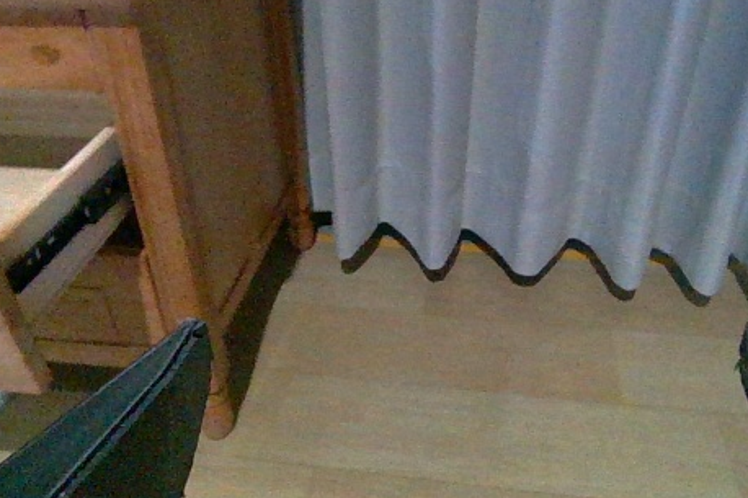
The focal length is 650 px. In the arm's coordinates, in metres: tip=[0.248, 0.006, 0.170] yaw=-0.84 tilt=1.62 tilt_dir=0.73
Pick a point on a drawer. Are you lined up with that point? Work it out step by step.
Drawer: at (31, 206)
Spot straight below the gripper: below the picture
Offset right in the picture ≈ -0.284 m
Offset up in the picture ≈ 0.317 m
Picture right, in the arm's axes = (cos(yaw), sin(yaw)) = (cos(-0.84), sin(-0.84)) = (0.667, -0.745)
Picture up, in the arm's axes = (-sin(yaw), cos(yaw)) = (0.745, 0.667)
Move = offset right · picture right + offset up · picture up = -0.284 · (0.667, -0.745) + 0.317 · (0.745, 0.667) = (0.047, 0.423) m
New position = tip + move = (0.248, 0.006) + (0.047, 0.423) = (0.295, 0.429) m
Distance to move = √(0.047² + 0.423²) = 0.426 m
Lined up (within 0.02 m)? 0.426 ≥ 0.02, so no
